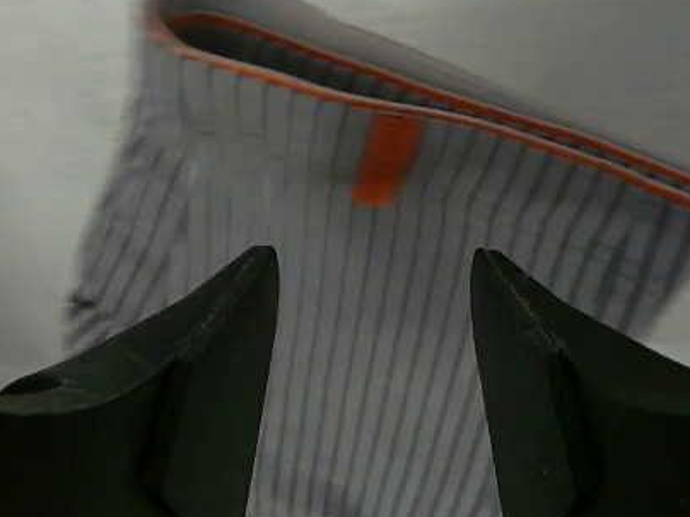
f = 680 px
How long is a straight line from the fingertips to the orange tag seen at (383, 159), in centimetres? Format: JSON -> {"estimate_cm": 3.8}
